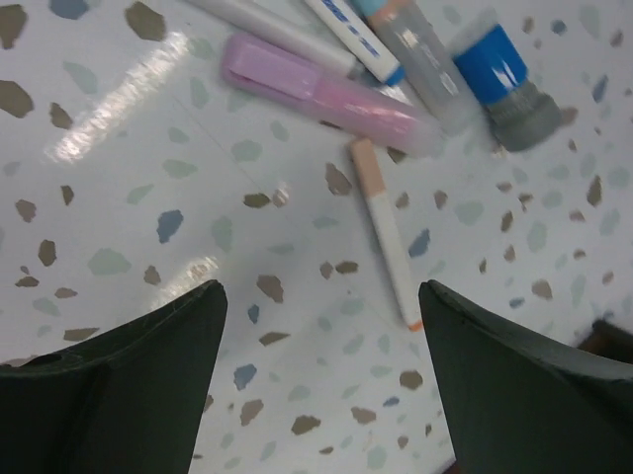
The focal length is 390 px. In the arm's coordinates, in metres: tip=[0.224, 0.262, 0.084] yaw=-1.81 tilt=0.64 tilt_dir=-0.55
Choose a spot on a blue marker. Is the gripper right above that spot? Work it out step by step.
Blue marker: pixel (337, 15)
Going straight down, the gripper lands at: (291, 238)
Offset right in the picture ≈ 0.024 m
Offset up in the picture ≈ 0.114 m
Picture right, in the arm's axes = (cos(yaw), sin(yaw)) = (cos(-1.81), sin(-1.81)) = (-0.237, -0.972)
Picture up, in the arm's axes = (-sin(yaw), cos(yaw)) = (0.972, -0.237)
Move = offset right × picture right + offset up × picture up = 0.024 × (-0.237, -0.972) + 0.114 × (0.972, -0.237) = (0.105, -0.050) m
Target = tip + move = (0.224, 0.262) + (0.105, -0.050) = (0.329, 0.212) m
Length of the move = √(0.105² + (-0.050)²) = 0.116 m
Lined up (within 0.02 m)? 0.116 ≥ 0.02, so no
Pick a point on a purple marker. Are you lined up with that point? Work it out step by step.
Purple marker: pixel (255, 66)
Going straight down, the gripper lands at: (291, 238)
Offset right in the picture ≈ -0.017 m
Offset up in the picture ≈ 0.088 m
Picture right, in the arm's axes = (cos(yaw), sin(yaw)) = (cos(-1.81), sin(-1.81)) = (-0.237, -0.972)
Picture up, in the arm's axes = (-sin(yaw), cos(yaw)) = (0.972, -0.237)
Move = offset right × picture right + offset up × picture up = -0.017 × (-0.237, -0.972) + 0.088 × (0.972, -0.237) = (0.090, -0.004) m
Target = tip + move = (0.224, 0.262) + (0.090, -0.004) = (0.314, 0.258) m
Length of the move = √(0.090² + (-0.004)²) = 0.090 m
Lined up (within 0.02 m)? 0.090 ≥ 0.02, so no
